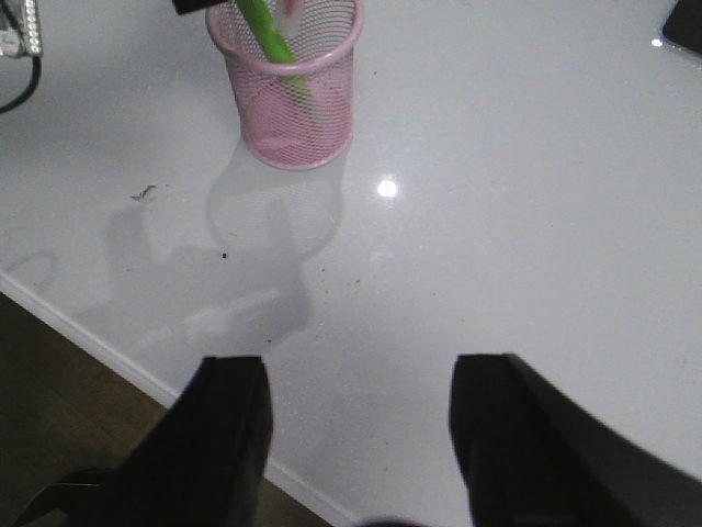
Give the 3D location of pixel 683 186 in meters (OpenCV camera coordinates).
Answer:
(0.234, -0.045, 0.379)

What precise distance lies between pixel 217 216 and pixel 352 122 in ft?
0.40

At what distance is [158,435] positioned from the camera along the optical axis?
0.09 meters

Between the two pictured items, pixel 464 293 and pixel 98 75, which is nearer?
pixel 464 293

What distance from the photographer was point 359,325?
0.33 metres

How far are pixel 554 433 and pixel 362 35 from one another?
40.9cm

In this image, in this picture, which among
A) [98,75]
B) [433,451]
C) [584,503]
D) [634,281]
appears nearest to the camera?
[584,503]

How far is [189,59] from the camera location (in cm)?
42.4

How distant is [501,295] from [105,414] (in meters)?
0.89

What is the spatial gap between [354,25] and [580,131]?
0.646 feet

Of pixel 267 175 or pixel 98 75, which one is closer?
pixel 267 175

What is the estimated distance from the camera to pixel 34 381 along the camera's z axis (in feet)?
3.36

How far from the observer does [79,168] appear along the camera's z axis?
37.8cm

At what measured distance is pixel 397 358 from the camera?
0.32 meters

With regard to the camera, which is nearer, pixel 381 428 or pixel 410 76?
pixel 381 428

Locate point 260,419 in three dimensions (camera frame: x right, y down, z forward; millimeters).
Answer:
(-16, 32, 101)

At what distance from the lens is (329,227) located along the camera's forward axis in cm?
36.0

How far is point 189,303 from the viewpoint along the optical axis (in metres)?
0.34

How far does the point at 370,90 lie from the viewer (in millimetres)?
414

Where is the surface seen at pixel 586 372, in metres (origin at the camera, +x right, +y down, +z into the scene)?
(0.140, 0.072, 0.320)

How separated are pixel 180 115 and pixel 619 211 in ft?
1.04

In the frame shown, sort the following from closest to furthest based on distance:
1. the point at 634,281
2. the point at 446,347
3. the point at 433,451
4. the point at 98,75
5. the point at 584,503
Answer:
the point at 584,503
the point at 433,451
the point at 446,347
the point at 634,281
the point at 98,75

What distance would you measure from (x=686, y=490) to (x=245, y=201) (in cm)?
32.6
